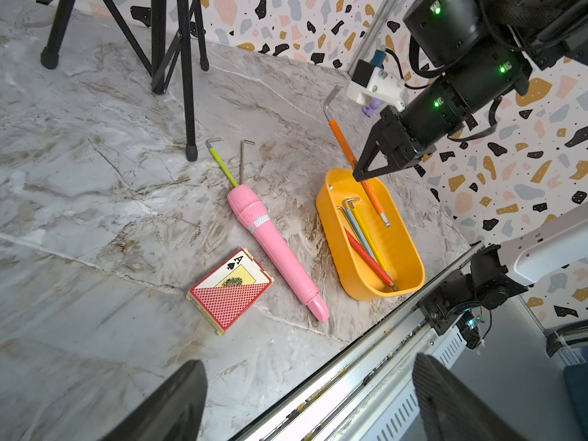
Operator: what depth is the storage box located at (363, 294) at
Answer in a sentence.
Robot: I'd estimate 38.5 centimeters.
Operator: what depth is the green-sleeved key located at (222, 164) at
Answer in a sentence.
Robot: I'd estimate 43.2 centimeters.
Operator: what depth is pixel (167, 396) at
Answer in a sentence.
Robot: I'd estimate 7.5 centimeters.
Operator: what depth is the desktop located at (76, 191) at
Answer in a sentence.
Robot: I'd estimate 32.5 centimeters.
